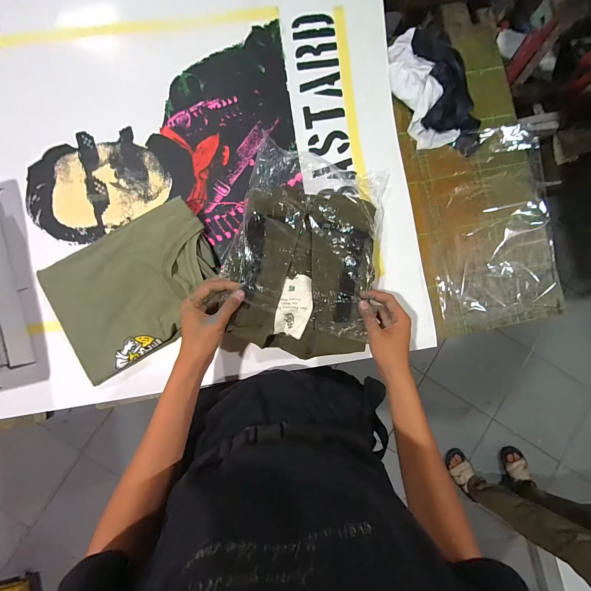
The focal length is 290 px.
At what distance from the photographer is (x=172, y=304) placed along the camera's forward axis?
506mm

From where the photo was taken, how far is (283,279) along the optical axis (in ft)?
1.531

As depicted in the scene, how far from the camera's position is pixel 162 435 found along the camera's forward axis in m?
0.374

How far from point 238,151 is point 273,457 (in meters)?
0.517

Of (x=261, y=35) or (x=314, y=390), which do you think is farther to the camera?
(x=261, y=35)

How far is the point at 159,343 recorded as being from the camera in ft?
1.639

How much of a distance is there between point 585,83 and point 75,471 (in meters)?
2.850

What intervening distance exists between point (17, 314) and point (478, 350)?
5.989 ft

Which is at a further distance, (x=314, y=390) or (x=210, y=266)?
(x=210, y=266)

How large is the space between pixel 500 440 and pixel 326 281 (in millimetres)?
1425

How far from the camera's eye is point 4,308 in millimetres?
481

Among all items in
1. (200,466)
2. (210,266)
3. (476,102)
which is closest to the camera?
(200,466)

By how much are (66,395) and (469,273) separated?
75.8cm

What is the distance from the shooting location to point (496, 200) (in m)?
0.550

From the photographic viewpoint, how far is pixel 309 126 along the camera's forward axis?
54.9 cm

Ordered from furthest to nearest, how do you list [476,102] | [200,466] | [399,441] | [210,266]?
[476,102] → [210,266] → [399,441] → [200,466]

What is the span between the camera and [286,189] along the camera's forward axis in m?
0.506

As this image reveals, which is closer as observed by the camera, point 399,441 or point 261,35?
point 399,441

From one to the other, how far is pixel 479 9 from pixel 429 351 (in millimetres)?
1215

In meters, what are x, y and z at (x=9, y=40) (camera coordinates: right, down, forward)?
(-0.496, -0.442, 0.500)

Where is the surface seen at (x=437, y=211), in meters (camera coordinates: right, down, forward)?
(0.273, -0.162, 0.554)

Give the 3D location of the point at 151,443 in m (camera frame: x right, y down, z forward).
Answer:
(-0.183, 0.188, 0.367)

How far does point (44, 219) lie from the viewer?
52.5 centimetres
